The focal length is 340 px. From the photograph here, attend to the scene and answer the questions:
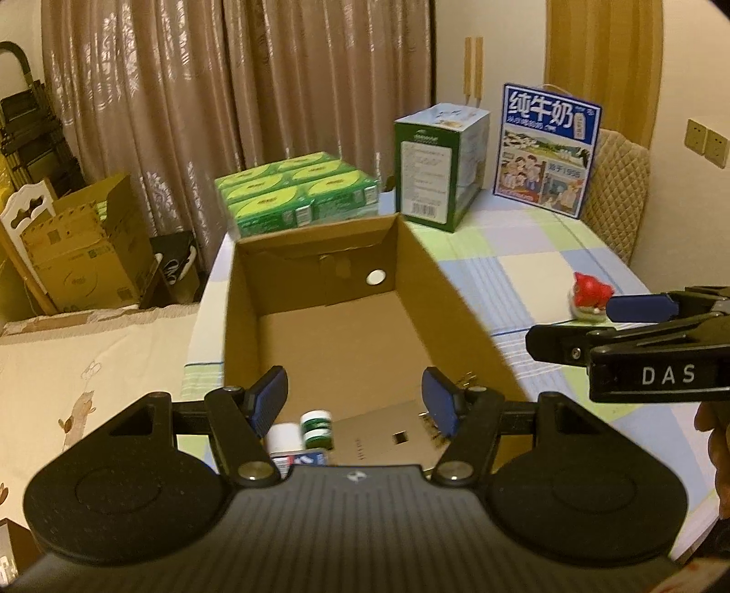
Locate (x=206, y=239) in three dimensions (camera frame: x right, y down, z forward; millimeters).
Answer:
(-784, -263, 1653)

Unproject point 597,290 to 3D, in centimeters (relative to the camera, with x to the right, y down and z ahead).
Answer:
(34.4, 0.0, 39.9)

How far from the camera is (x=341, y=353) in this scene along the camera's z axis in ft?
1.38

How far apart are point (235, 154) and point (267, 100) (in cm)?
29.0

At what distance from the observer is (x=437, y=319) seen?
36.8 centimetres

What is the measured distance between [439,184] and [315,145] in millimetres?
1084

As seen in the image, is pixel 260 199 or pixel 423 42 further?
pixel 423 42

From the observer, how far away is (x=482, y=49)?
33.04 inches

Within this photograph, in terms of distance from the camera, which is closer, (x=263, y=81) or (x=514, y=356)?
(x=514, y=356)

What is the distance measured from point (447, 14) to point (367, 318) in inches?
50.52

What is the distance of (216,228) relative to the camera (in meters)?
1.64

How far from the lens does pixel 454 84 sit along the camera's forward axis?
43.75 inches

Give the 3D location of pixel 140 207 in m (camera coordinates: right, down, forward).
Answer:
(-1.114, -0.427, 1.468)

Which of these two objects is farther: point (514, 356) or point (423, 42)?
point (423, 42)

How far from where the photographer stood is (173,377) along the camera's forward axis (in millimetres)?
715

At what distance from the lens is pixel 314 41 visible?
116.1 centimetres

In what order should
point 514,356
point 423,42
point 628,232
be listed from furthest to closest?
point 423,42 > point 628,232 > point 514,356

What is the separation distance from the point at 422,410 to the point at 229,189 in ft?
1.73

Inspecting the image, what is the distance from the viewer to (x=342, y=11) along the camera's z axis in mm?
1080

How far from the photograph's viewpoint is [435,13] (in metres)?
1.07

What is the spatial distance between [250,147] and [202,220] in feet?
1.58

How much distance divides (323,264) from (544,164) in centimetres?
56.9

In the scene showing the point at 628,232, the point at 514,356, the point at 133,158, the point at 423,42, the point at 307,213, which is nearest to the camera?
the point at 514,356
